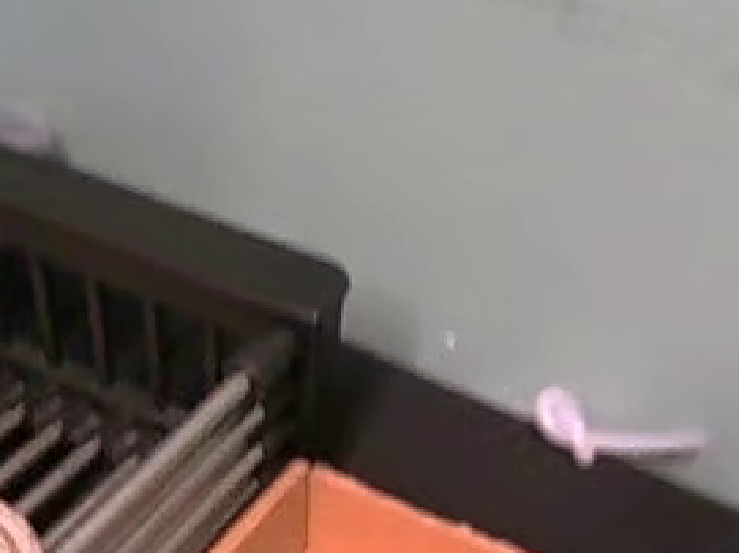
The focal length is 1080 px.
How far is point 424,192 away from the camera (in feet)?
1.351

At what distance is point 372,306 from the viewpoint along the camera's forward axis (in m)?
0.452

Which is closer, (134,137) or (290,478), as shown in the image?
(290,478)

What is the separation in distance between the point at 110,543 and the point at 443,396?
0.189 metres

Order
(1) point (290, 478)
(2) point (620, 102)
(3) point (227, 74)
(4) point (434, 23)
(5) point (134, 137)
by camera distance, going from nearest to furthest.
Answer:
(1) point (290, 478)
(2) point (620, 102)
(4) point (434, 23)
(3) point (227, 74)
(5) point (134, 137)

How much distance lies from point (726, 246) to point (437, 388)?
0.136 m

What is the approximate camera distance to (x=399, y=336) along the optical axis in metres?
0.451

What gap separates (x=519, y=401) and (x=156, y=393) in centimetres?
14.4

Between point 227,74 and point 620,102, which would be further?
point 227,74

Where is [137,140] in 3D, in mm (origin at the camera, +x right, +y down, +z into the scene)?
(-98, -57, 482)

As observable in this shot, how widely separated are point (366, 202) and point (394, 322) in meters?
0.053

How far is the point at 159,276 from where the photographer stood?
34.3cm

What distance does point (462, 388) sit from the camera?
44.5 centimetres

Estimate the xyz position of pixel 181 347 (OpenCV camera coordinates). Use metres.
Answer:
(-0.062, 0.024, 0.372)

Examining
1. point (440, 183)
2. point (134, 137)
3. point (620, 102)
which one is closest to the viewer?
point (620, 102)

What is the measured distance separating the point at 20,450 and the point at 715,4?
10.70 inches

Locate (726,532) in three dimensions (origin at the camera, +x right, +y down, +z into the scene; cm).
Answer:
(13.0, 9.3, 37.4)

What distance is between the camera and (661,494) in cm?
38.9

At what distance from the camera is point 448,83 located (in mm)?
384

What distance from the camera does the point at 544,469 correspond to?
1.307 ft

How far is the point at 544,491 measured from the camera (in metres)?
0.388

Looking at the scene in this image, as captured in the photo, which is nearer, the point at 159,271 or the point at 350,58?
the point at 159,271

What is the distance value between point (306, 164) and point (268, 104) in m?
0.027
